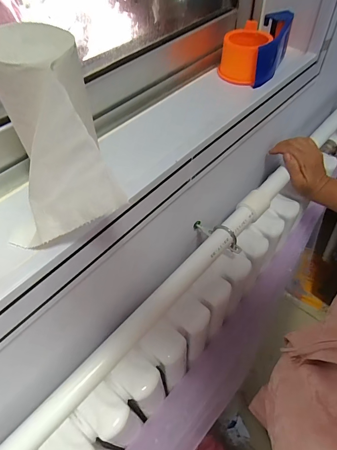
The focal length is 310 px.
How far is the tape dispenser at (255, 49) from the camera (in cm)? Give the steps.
Opposite edges: (271, 12), (254, 88)
Physical size ~ 12.4 cm
Size in the image = sqrt((271 - 254)**2 + (88 - 12)**2) = 78 px
Distance = focal length * physical size / size in the image = 310 * 12.4 / 78 = 49.3 cm
